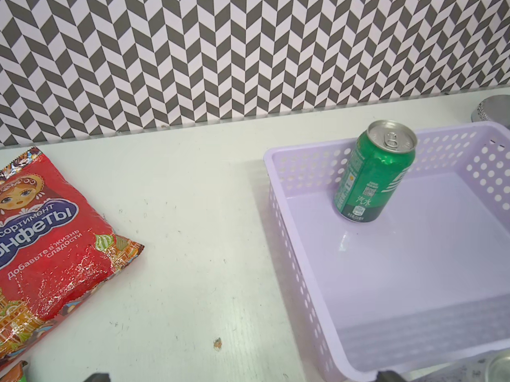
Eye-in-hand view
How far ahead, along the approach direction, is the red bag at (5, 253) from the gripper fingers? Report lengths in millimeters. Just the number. 205
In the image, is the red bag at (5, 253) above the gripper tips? yes
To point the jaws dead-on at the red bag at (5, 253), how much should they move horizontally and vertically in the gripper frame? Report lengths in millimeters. 260 left, then 82 down
